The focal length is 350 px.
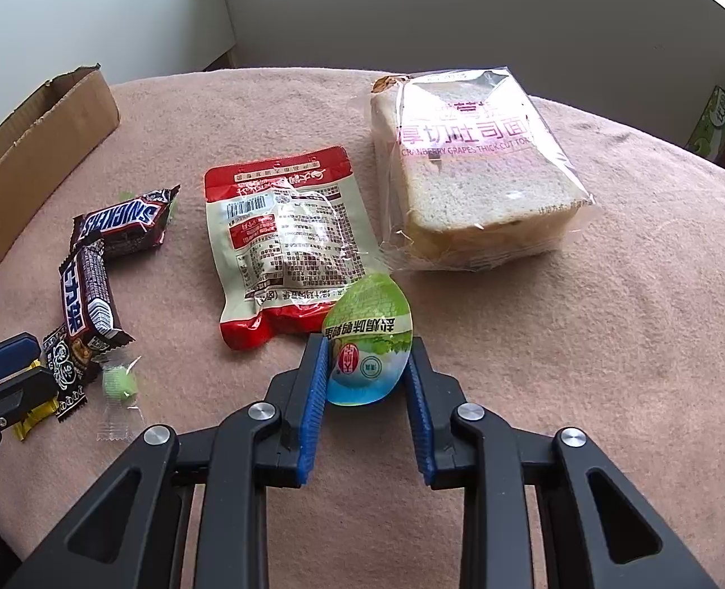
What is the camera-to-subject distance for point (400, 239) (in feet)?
0.425

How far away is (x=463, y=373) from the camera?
12.7cm

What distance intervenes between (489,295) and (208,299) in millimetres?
124

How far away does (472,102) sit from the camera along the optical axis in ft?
0.486

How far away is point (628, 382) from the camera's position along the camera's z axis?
0.115 meters

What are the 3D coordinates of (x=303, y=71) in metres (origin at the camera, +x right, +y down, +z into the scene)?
(-0.051, -0.189, 0.248)

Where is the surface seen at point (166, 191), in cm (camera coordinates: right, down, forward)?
(-11.0, -5.5, 16.5)

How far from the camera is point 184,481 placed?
0.223ft

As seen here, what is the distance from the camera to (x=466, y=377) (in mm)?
126

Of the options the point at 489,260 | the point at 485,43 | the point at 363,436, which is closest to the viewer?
the point at 363,436

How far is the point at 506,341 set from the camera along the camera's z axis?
13.2 centimetres

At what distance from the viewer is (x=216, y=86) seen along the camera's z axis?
0.248 metres

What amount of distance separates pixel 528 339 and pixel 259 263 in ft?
0.381

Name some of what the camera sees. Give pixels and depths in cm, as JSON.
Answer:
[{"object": "red-and-white packet", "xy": [292, 240], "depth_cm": 14.6}, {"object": "green egg-shaped pouch", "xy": [368, 336], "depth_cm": 11.2}, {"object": "bagged toast loaf", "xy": [472, 173], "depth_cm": 13.2}]

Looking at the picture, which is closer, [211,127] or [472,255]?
[472,255]

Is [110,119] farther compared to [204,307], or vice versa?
[110,119]

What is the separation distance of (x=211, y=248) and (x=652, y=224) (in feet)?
0.842

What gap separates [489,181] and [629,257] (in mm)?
98
